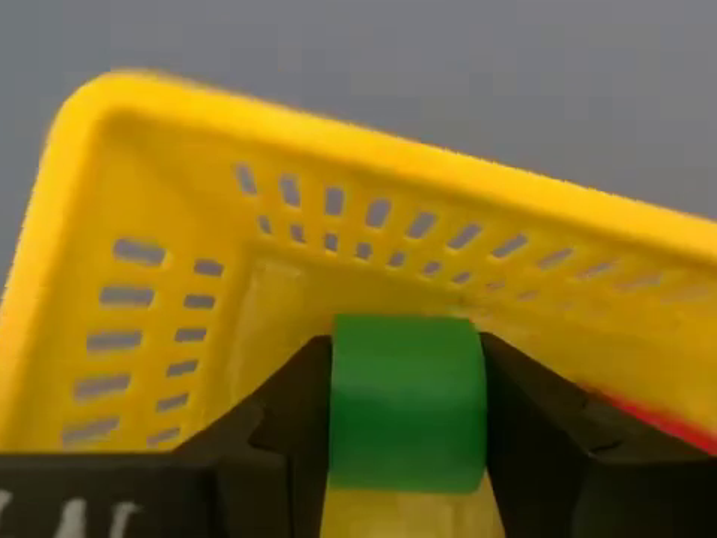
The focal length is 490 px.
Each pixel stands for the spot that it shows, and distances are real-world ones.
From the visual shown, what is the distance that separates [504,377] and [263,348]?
0.251 ft

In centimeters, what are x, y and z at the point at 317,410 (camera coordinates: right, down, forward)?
(-0.7, 2.3, 7.7)

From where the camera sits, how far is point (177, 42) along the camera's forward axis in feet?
0.349

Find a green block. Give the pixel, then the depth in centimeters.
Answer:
(405, 402), 9.4 centimeters

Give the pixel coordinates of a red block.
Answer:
(695, 438)

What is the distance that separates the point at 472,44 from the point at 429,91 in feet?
0.048

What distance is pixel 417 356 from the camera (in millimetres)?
99

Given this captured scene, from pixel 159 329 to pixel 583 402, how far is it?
89mm

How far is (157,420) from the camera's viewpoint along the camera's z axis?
11.7 centimetres

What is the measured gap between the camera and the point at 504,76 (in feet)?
0.362

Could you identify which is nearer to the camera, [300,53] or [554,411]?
[554,411]

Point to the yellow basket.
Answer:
[156,256]

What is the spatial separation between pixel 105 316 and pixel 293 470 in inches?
2.19

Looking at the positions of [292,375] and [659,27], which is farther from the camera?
[659,27]

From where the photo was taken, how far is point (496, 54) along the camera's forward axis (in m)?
0.110

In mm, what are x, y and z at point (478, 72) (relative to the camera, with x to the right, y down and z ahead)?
(27, -45, 110)

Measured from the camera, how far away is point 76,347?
0.290 ft

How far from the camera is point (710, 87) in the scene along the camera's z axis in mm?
111

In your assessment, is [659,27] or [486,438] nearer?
[486,438]

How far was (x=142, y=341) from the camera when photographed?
0.106m
